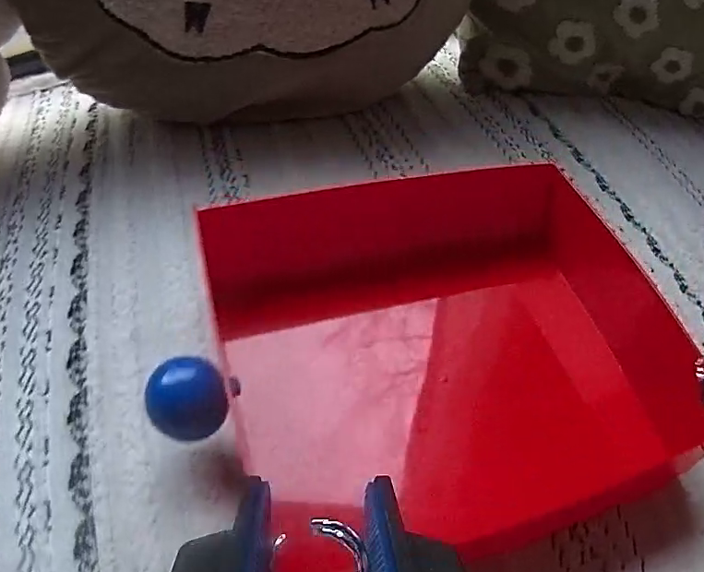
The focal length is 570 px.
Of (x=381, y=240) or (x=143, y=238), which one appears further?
(x=143, y=238)

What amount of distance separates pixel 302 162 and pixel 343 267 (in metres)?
0.112

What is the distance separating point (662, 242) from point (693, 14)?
25.3 cm

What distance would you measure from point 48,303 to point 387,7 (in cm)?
29.4

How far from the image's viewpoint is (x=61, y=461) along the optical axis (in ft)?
0.741

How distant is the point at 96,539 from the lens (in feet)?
0.665

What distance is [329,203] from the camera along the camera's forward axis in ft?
0.917

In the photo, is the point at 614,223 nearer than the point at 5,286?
No

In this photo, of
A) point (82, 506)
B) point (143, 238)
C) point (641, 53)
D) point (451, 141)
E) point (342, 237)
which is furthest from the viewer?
point (641, 53)

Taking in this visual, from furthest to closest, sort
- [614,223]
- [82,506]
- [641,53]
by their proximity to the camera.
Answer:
[641,53] → [614,223] → [82,506]

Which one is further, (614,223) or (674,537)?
(614,223)

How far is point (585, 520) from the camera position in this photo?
0.222m

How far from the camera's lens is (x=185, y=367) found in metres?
0.209

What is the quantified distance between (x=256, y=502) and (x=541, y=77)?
0.467 meters

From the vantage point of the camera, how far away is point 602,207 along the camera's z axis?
0.375 meters

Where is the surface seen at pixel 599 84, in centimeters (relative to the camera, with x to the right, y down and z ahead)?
(23.9, -19.9, 48.9)

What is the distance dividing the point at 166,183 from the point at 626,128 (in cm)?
39.3

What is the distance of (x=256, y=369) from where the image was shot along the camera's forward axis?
26.5cm

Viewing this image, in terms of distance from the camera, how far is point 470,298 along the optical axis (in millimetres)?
304

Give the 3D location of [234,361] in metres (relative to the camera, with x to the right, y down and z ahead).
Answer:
(-0.056, 0.036, 0.267)

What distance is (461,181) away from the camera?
29.6 centimetres

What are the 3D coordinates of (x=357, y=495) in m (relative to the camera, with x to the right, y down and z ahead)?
(0.003, 0.087, 0.225)

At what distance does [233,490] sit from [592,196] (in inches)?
12.31
